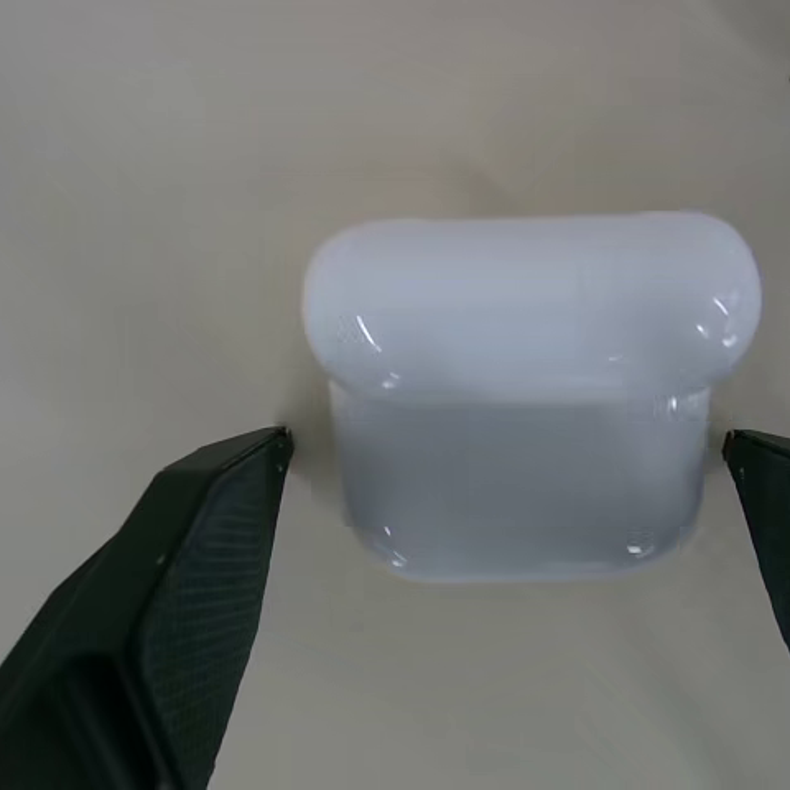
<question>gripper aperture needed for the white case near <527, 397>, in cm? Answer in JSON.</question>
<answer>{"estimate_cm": 4.8}</answer>
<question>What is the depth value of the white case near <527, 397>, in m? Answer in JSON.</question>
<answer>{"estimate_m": 0.076}</answer>
